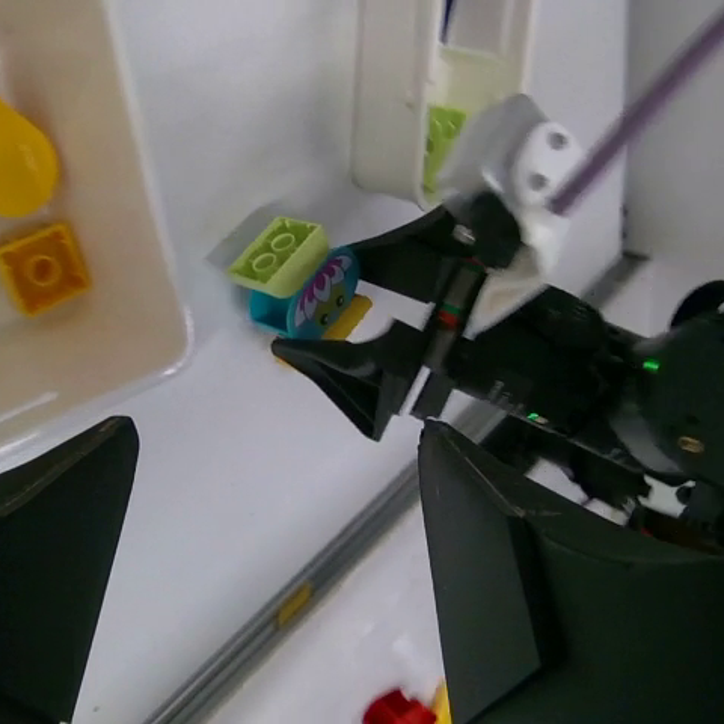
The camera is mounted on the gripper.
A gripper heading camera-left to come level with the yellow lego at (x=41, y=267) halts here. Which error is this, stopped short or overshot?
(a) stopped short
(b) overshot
a
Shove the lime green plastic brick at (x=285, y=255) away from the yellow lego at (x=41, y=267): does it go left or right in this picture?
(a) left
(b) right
b
